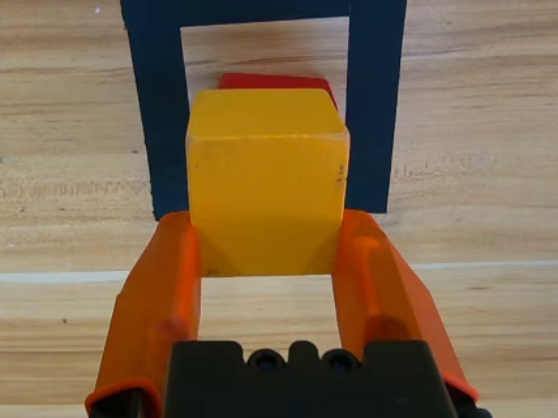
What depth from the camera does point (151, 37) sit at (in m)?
0.19

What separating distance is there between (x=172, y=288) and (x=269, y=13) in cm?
11.8

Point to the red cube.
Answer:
[271,81]

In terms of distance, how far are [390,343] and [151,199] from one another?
0.16m

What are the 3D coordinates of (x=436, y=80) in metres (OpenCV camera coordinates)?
(0.060, -0.049, 0.198)

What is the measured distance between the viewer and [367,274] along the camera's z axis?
115 millimetres

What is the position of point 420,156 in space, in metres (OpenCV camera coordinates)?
(0.058, -0.022, 0.214)

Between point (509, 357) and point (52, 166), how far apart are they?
0.24 metres

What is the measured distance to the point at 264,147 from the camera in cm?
12.3

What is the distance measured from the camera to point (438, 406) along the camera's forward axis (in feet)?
0.24

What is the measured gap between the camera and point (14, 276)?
0.24 metres

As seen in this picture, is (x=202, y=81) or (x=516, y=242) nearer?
(x=202, y=81)

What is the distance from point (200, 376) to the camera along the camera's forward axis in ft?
0.25

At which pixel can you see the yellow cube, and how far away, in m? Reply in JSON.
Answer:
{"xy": [265, 184], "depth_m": 0.128}

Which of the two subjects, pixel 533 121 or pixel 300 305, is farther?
pixel 300 305

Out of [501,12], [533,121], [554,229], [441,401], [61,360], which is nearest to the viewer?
[441,401]

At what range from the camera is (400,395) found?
0.248ft

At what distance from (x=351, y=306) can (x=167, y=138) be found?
4.71 inches

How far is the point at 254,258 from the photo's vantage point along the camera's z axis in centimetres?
14.0
